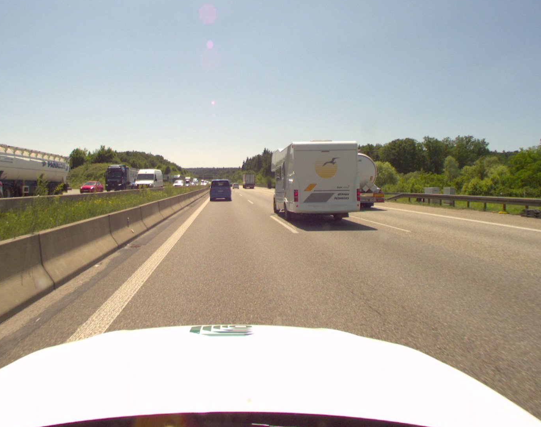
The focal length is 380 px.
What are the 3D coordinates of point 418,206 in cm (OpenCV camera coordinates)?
(846, -52, 2411)

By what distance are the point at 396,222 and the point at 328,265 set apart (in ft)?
25.2

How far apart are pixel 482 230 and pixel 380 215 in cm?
537

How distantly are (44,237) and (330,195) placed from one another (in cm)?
881

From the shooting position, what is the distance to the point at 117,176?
1978 inches

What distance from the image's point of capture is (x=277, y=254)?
26.6ft

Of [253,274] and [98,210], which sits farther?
[98,210]

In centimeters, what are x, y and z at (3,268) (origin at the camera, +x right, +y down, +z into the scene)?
(-327, 67, 429)

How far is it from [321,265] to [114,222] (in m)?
5.27

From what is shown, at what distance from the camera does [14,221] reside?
5.78 m

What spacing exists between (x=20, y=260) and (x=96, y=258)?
247 cm

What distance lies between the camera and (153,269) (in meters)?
6.52

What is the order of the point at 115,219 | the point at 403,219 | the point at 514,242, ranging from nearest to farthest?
1. the point at 115,219
2. the point at 514,242
3. the point at 403,219

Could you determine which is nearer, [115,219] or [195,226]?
[115,219]

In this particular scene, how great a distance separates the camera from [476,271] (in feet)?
22.7

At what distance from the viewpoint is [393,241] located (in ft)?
33.0

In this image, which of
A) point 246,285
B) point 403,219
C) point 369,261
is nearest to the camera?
point 246,285

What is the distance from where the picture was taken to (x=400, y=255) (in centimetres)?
823

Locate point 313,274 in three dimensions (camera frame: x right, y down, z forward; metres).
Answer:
(0.64, 0.96, 6.47)

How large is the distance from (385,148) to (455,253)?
11.7 meters

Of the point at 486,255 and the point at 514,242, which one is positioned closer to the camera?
the point at 486,255

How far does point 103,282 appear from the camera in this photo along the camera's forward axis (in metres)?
5.61

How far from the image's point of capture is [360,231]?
11955mm
